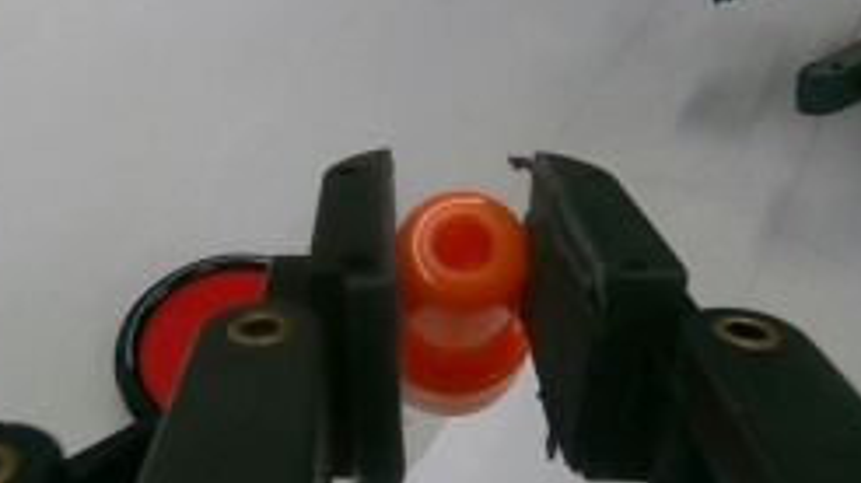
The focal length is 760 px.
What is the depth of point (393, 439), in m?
0.09
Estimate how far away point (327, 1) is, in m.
0.35
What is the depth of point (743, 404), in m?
0.07
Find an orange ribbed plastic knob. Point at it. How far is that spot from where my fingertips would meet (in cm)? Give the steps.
Where the fingertips would meet: pixel (443, 257), depth ≈ 10.8 cm
Orange ribbed plastic knob: pixel (463, 250), depth ≈ 10.9 cm
Forward = object depth - fingertip depth = 10.9 - 10.8 = 0.1 cm
Right of the fingertips ≈ 0.3 cm
Down from the fingertips ≈ -0.1 cm
Distance = √(forward² + right² + down²) = √(0.1² + 0.3² + (-0.1)²) = 0.3 cm
